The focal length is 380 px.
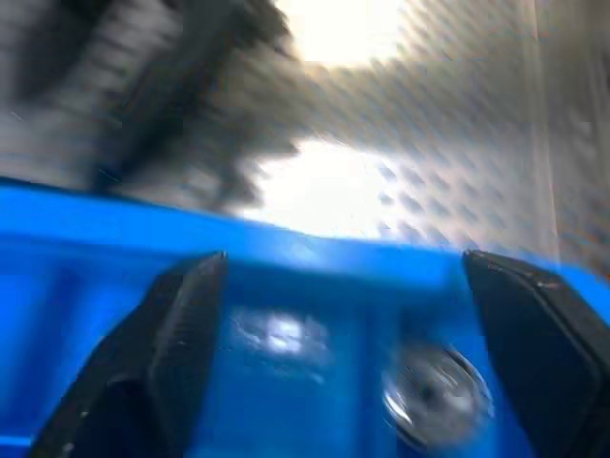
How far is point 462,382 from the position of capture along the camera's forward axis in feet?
0.434

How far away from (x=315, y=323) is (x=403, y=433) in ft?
0.153

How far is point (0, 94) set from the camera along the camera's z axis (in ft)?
0.530

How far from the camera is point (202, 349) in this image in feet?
0.254

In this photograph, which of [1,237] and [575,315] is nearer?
[575,315]

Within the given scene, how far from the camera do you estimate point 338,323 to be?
5.35 inches

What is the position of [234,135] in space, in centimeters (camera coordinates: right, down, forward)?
(-3.1, -4.2, 16.5)

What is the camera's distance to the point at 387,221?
6.57 inches

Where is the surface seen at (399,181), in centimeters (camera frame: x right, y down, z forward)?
(4.4, -2.3, 17.6)

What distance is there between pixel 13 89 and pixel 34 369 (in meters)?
0.122

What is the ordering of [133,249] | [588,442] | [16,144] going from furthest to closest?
1. [16,144]
2. [133,249]
3. [588,442]

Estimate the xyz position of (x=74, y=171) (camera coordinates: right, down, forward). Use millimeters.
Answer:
(-94, -24, 151)

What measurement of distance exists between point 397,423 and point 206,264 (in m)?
0.088

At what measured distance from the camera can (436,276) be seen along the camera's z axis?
107 mm

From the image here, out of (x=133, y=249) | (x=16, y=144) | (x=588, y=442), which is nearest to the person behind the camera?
(x=588, y=442)

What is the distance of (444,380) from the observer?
13.2 cm

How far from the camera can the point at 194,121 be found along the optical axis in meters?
0.163

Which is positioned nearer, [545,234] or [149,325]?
[149,325]

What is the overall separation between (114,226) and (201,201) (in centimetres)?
5.2

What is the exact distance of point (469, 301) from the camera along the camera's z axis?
11.6 cm

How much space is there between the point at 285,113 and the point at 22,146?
112 millimetres

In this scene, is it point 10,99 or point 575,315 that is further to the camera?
point 10,99
